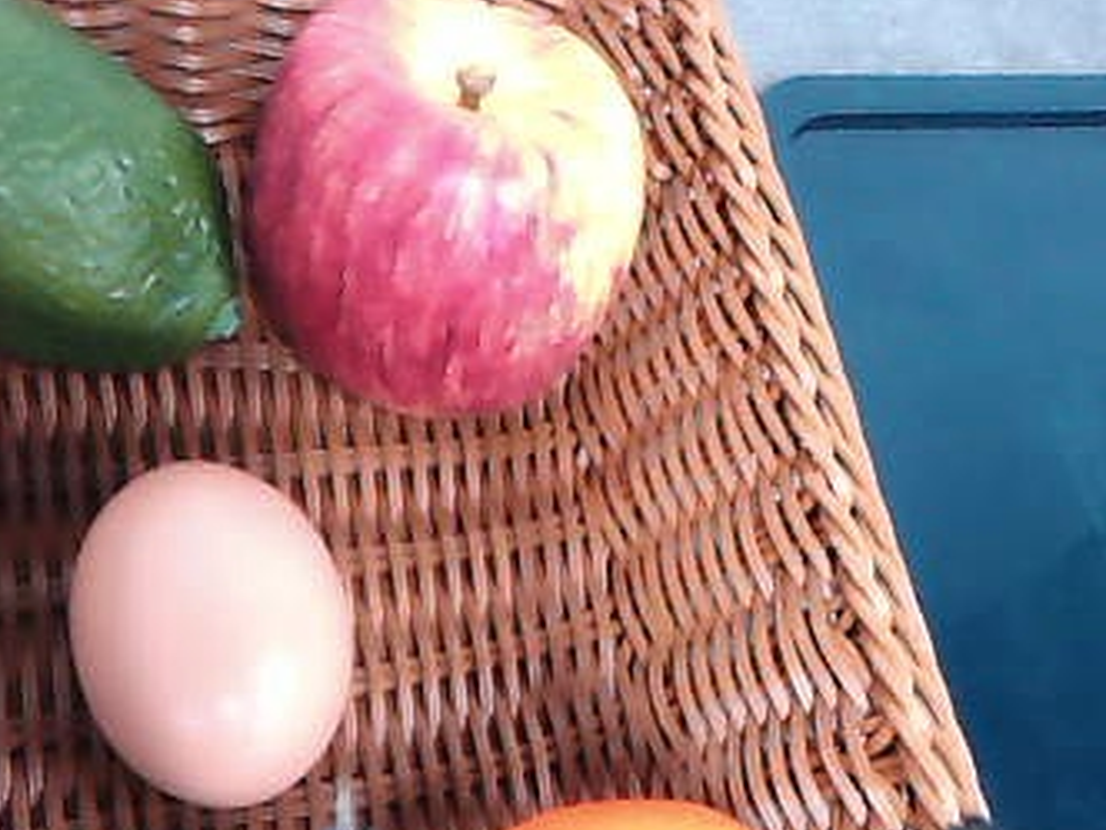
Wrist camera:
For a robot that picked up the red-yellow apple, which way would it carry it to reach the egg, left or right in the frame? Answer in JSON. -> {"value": "left"}
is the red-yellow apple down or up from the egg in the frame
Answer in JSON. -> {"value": "up"}
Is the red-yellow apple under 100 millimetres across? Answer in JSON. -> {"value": true}
